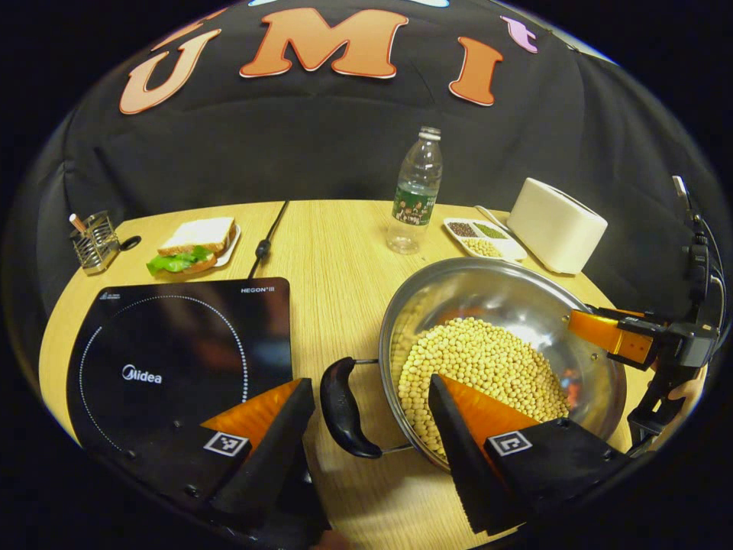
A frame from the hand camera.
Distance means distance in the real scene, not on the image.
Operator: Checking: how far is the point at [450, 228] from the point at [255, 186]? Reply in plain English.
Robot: Close to 443 millimetres.
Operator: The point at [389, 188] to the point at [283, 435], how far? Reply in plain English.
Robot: Just about 592 millimetres.
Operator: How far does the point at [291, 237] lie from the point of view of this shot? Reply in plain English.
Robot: The depth is 369 millimetres.
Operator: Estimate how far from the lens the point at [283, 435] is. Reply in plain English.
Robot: About 81 millimetres from the camera.
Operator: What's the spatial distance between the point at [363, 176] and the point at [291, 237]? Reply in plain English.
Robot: approx 278 millimetres
